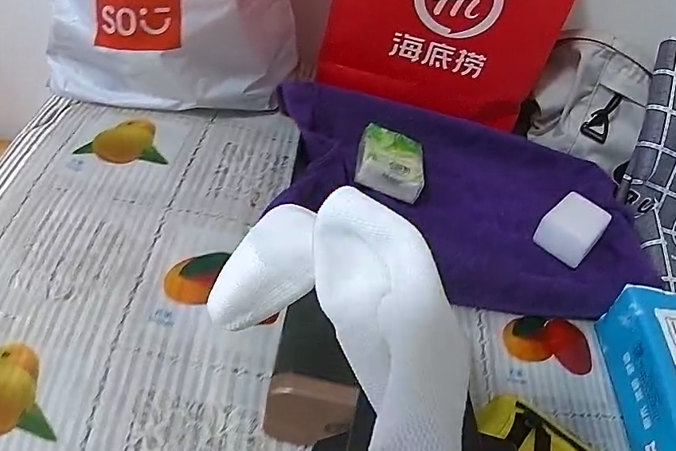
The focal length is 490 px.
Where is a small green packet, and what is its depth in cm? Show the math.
Position in the image: (392, 162)
Endpoints: (359, 150), (424, 176)
Size in pixels = √((424 - 359)² + (176 - 150)²) = 70 px
Actual size ≈ 5.9 cm
Distance from the camera = focal length · actual size / size in pixels = 490 · 5.9 / 70 = 41.3 cm
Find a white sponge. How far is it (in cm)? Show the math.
Position in the image: (572, 228)
Endpoints: (548, 211), (594, 244)
Size in pixels = √((594 - 548)² + (244 - 211)²) = 57 px
Actual size ≈ 5.2 cm
Distance from the camera = focal length · actual size / size in pixels = 490 · 5.2 / 57 = 44.7 cm
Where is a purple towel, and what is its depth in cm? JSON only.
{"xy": [483, 230], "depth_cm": 42.9}
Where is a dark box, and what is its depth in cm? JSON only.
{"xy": [312, 366], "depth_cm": 22.7}
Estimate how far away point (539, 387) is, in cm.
34.2
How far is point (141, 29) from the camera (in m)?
0.314
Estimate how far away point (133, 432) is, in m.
0.227
